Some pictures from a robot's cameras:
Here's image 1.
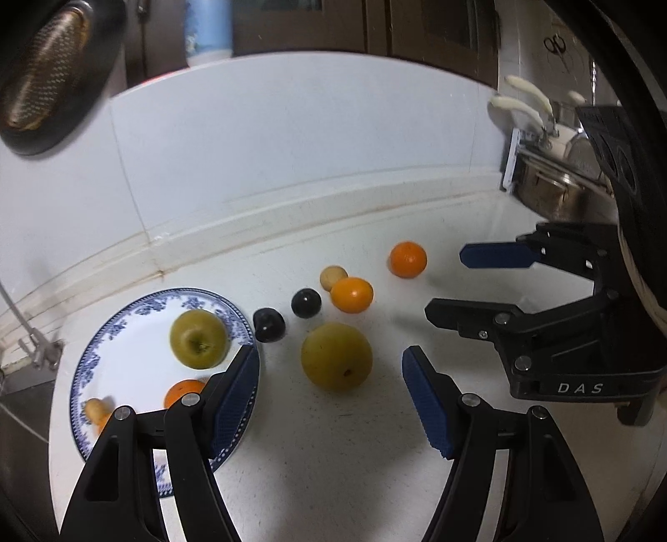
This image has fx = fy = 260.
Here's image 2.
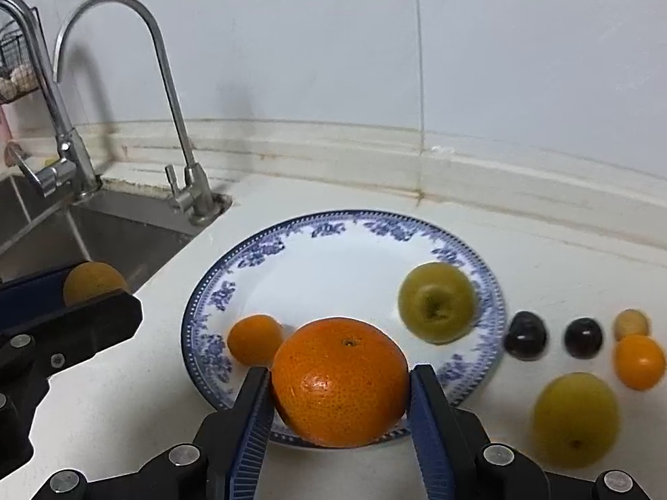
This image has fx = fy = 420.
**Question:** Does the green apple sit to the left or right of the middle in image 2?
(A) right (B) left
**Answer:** A

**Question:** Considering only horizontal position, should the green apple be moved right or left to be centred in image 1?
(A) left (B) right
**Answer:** B

